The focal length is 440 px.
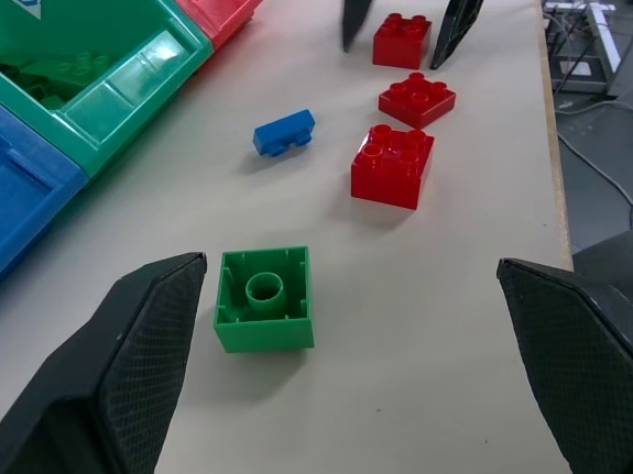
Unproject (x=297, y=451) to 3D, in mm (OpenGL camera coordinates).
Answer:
(-6, -68, -135)

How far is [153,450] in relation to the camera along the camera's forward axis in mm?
71

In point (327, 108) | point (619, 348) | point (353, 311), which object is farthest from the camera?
point (327, 108)

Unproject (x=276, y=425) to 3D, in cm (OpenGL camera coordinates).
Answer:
(-1.3, -6.2, -14.1)

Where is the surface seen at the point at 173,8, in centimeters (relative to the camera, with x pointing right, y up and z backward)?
(-8.4, 13.6, -25.7)

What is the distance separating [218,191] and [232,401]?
108mm

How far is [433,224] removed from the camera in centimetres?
19.2

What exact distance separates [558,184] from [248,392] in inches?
6.56

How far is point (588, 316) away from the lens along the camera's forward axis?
7.0 centimetres

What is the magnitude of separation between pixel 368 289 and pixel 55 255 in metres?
0.144

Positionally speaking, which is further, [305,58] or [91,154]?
[305,58]

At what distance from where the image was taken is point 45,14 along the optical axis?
0.909 ft

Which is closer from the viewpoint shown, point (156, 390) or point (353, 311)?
point (156, 390)

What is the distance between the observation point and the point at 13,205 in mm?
172

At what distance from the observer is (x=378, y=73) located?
27.5 cm

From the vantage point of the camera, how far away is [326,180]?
0.708 ft

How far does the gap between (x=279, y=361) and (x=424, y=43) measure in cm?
21.9

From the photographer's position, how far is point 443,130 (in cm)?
23.3

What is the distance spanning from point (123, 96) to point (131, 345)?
195 mm

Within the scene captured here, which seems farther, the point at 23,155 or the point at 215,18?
the point at 215,18

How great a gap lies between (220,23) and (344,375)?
236mm

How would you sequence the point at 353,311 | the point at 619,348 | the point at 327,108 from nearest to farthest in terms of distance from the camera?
the point at 619,348 → the point at 353,311 → the point at 327,108

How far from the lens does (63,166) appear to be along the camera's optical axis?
18.6 centimetres
